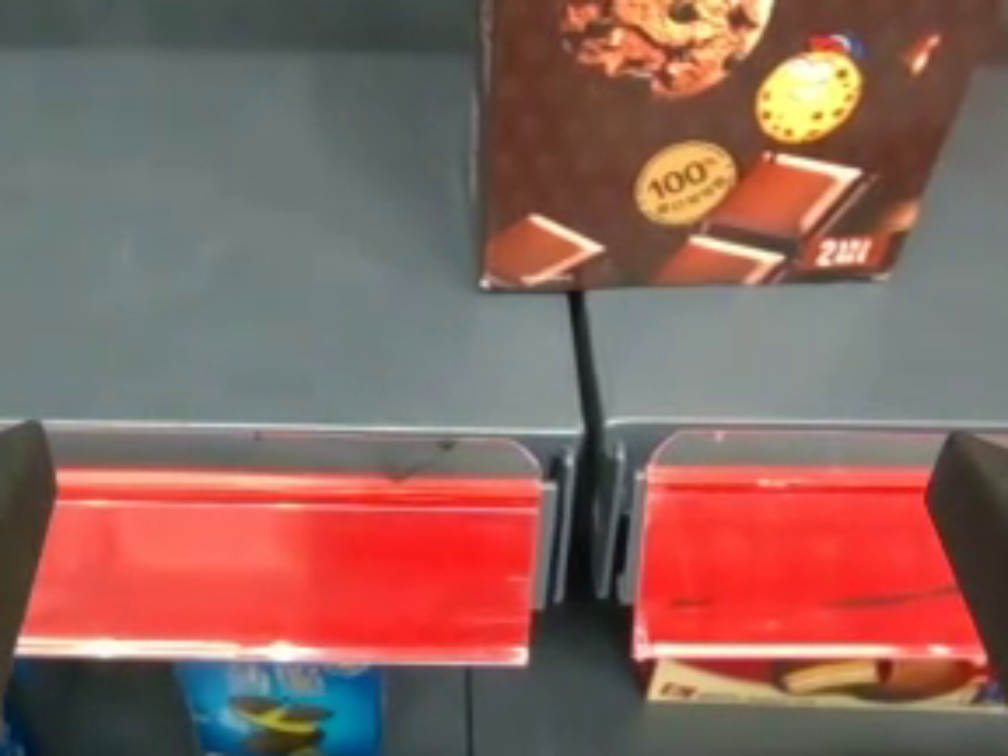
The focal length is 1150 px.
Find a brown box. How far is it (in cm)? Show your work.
Pixel: (740, 15)
Edges: (481, 80), (964, 80)
Span in pixels = 964 - 481 = 483 px
Real span ≈ 9.0 cm
Depth = focal length · real span / span in pixels = 1150 · 9.0 / 483 = 21.4 cm
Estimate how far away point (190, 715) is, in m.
0.630
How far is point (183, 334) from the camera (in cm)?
23.9
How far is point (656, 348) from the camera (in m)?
0.235
